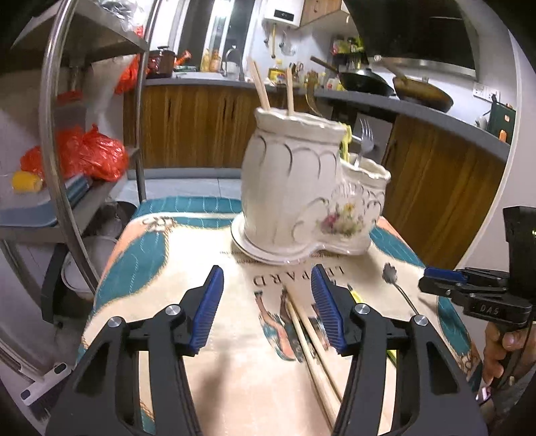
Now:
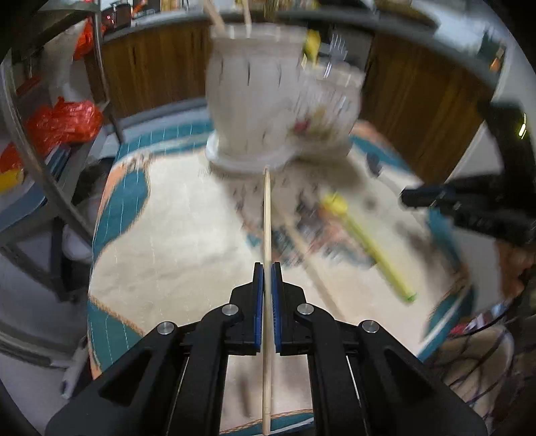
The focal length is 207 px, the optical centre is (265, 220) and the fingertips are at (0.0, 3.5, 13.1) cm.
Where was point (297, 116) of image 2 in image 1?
[328, 211]
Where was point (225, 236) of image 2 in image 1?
[240, 322]
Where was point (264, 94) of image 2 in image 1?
[302, 186]
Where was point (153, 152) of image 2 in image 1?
[176, 218]
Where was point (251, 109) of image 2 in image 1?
[287, 200]
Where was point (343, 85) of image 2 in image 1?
[373, 181]
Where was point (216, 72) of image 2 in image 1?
[257, 154]
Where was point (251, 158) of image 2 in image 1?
[277, 248]
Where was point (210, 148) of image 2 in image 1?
[236, 229]
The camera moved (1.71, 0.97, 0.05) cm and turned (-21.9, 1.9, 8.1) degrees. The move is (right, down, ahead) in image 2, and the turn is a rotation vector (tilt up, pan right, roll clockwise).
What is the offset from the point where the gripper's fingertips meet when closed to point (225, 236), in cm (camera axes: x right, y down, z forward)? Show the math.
Same point in image 1: (240, 322)
Lens distortion: small
Corrected for the turn = (240, 322) rotated by (21.9, -1.9, -8.1) degrees = (244, 239)
Disparity in x = 244 − 225 = 19 px
Pixels from centre = 244 − 265 = -21 px
Depth = (focal length × move right − pixels from centre × move ahead) ÷ disparity = (207 × 1.71 − (-21) × 0.05) ÷ 19 = (353.97 − (-1.05)) ÷ 19 = 355.02 ÷ 19 = 18.7 cm
Right of the camera = (x − centre x) × depth ÷ focal length = (225 − 265) × 18.7 ÷ 207 = -3.6 cm
Down from the camera = (y − centre y) × depth ÷ focal length = (236 − 220) × 18.7 ÷ 207 = 1.4 cm
From the fingertips = (right, down, depth) − fingertips = (-3.6, 1.4, 18.7) − (0.0, 3.5, 13.1) = (-3.6, -2.1, 5.6) cm
Would the fingertips close on that exact spot? no
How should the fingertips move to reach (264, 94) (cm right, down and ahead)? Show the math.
Same point in image 1: (302, 186)
Lens distortion: large, but it mostly cancels out here
Corrected for the turn = (302, 186) rotated by (21.9, -1.9, -8.1) degrees = (288, 90)
Disparity in x = 288 − 264 = 24 px
Pixels from centre = 288 − 265 = 23 px
Depth = (focal length × move right − pixels from centre × move ahead) ÷ disparity = (207 × 1.71 − 23 × 0.05) ÷ 24 = (353.97 − 1.15) ÷ 24 = 352.82 ÷ 24 = 14.7 cm
Right of the camera ≈ -0.1 cm
Down from the camera ≈ -10.3 cm
From the fingertips = (right, down, depth) − fingertips = (-0.1, -10.3, 14.7) − (0.0, 3.5, 13.1) = (-0.1, -13.8, 1.6) cm
Would the fingertips close on that exact spot? no
